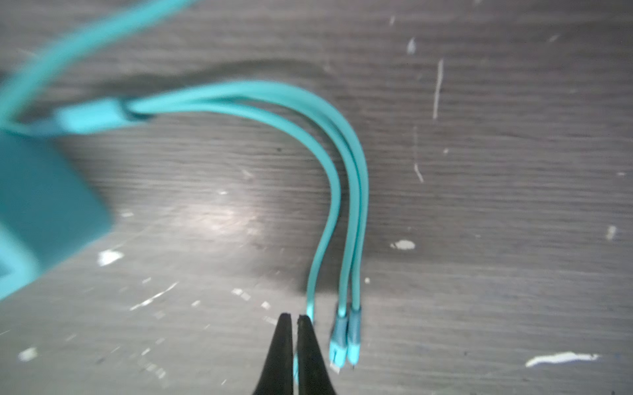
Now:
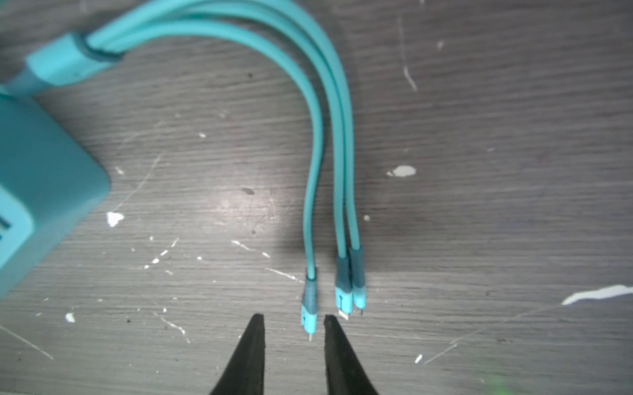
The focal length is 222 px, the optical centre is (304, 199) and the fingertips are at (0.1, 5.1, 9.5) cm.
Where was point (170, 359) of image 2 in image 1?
out of view
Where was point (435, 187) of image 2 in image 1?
[429, 260]
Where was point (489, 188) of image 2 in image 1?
[474, 266]
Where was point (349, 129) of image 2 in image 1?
[364, 208]
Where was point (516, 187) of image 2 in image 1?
[495, 267]
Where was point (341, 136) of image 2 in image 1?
[357, 213]
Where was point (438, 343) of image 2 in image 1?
out of view
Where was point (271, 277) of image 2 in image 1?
[266, 327]
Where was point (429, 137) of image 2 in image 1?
[428, 220]
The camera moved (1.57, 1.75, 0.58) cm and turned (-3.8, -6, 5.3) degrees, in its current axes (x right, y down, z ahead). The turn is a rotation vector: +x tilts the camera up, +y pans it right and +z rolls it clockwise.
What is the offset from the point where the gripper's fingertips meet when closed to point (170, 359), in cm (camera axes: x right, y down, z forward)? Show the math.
Match in image 1: out of view, so can't triangulate
Estimated depth ≈ 16.2 cm
Right of the camera ≈ -9.8 cm
Down from the camera ≈ 10.9 cm
From the fingertips = (right, down, depth) - fingertips = (-9.8, 10.9, 16.2) - (0.1, 5.1, 9.5) = (-9.9, 5.8, 6.7) cm
Between the fingers? no
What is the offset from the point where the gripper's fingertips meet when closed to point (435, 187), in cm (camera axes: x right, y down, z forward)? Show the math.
Match in image 1: (429, 260)
Lens distortion: small, but non-square pixels can throw off triangulation
Estimated depth ≈ 8.5 cm
Right of the camera = (x - centre x) × depth / focal length = (435 - 304) × 8.5 / 222 = 5.0 cm
Down from the camera = (y - centre y) × depth / focal length = (187 - 199) × 8.5 / 222 = -0.5 cm
From the fingertips = (right, down, depth) - fingertips = (5.0, -0.5, 8.5) - (0.1, 5.1, 9.5) = (4.9, -5.6, -1.0) cm
Between the fingers? no
